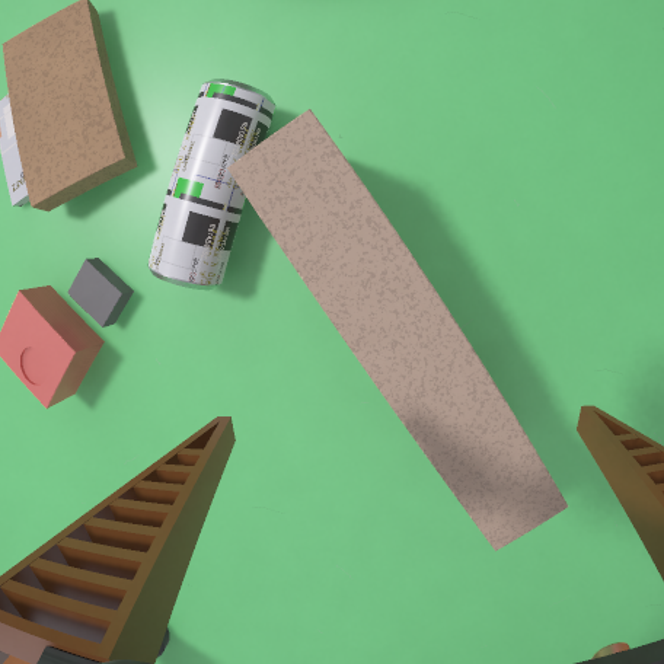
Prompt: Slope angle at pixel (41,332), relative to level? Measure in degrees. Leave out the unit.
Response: 0

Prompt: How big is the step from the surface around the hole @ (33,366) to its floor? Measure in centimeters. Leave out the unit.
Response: 0.3

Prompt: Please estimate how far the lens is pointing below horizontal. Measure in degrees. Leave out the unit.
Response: 78

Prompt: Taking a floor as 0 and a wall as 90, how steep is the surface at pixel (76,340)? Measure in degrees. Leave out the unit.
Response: 89

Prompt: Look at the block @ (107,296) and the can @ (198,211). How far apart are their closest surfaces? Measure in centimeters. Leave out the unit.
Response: 3.8

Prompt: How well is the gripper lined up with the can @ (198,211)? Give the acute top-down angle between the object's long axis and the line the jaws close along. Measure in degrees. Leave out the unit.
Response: 71

